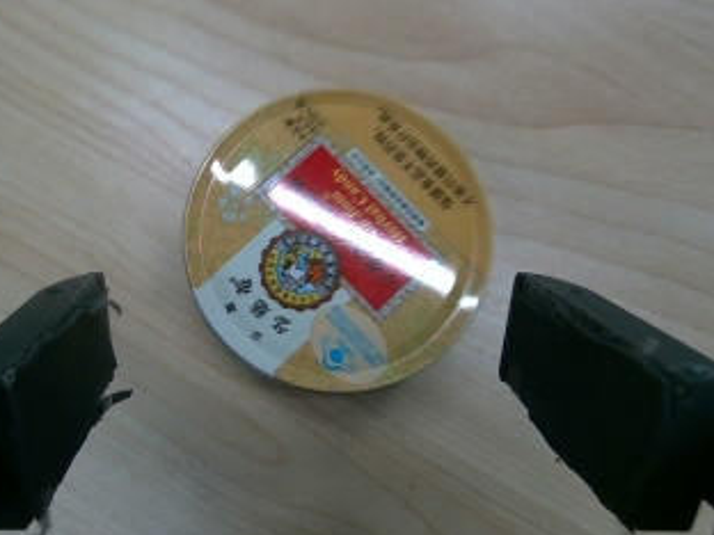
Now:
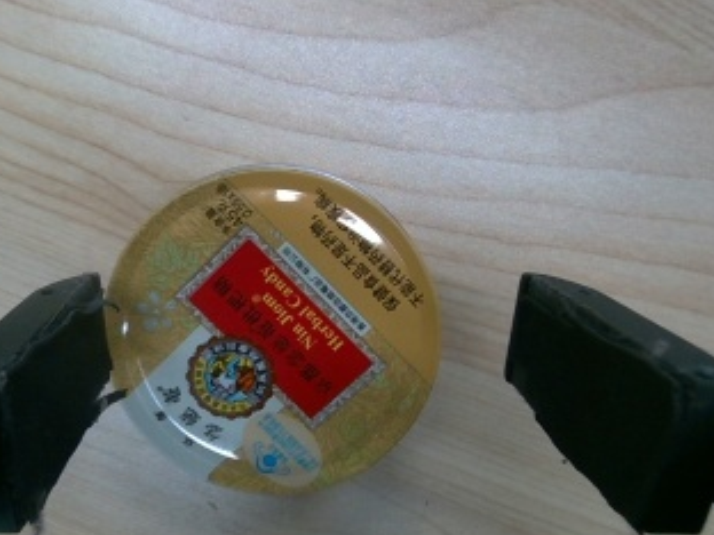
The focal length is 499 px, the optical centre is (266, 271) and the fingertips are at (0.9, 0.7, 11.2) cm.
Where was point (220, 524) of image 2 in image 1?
[192, 486]
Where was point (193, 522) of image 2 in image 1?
[166, 482]
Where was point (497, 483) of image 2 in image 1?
[484, 473]
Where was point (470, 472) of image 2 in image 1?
[457, 456]
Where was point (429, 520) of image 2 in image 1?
[413, 508]
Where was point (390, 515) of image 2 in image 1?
[374, 498]
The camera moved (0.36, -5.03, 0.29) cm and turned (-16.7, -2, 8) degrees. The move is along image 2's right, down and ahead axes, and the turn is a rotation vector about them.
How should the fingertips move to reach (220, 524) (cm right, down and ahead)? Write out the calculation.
In image 1: (192, 486)
Lens distortion: small
Without the rotation = (192, 486) rotated by (16.7, 2, -8) degrees = (233, 335)
Parallax in y = 335 - 524 = -189 px
Pixels from centre = 335 - 271 = 64 px
Depth = (focal length × move down - pixels from centre × move ahead) / parallax = (499 × (-5.03) - 64 × 0.29) / (-189) = (-2509.97 - 18.56) / (-189) = -2528.53 / (-189) = 13.4 cm
Right of the camera = (x - centre x) × depth / focal length = (220 - 266) × 13.4 / 499 = -1.2 cm
Down from the camera = (y - centre y) × depth / focal length = (524 - 271) × 13.4 / 499 = 6.8 cm
Offset = (right, down, depth) - fingertips = (-1.2, 6.8, 13.4) - (0.9, 0.7, 11.2) = (-2.1, 6.1, 2.2) cm
Is that point where the fingertips would close? no
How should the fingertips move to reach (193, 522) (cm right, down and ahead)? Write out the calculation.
In image 1: (166, 482)
Lens distortion: small
Without the rotation = (166, 482) rotated by (16.7, 2, -8) degrees = (209, 335)
Parallax in y = 335 - 522 = -187 px
Pixels from centre = 335 - 271 = 64 px
Depth = (focal length × move down - pixels from centre × move ahead) / parallax = (499 × (-5.03) - 64 × 0.29) / (-187) = (-2509.97 - 18.56) / (-187) = -2528.53 / (-187) = 13.5 cm
Right of the camera = (x - centre x) × depth / focal length = (193 - 266) × 13.5 / 499 = -2.0 cm
Down from the camera = (y - centre y) × depth / focal length = (522 - 271) × 13.5 / 499 = 6.8 cm
Offset = (right, down, depth) - fingertips = (-2.0, 6.8, 13.5) - (0.9, 0.7, 11.2) = (-2.9, 6.1, 2.3) cm
Is that point where the fingertips would close? no
